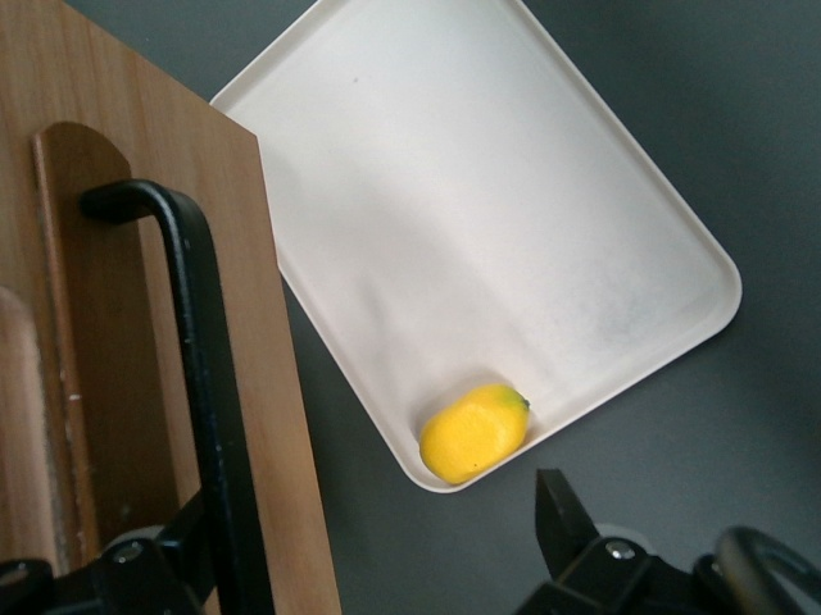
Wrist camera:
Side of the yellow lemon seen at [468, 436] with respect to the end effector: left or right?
Right
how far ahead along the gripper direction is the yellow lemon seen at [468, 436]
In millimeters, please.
167 millimeters
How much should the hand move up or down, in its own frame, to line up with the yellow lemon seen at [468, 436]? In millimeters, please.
Down: 53 millimeters
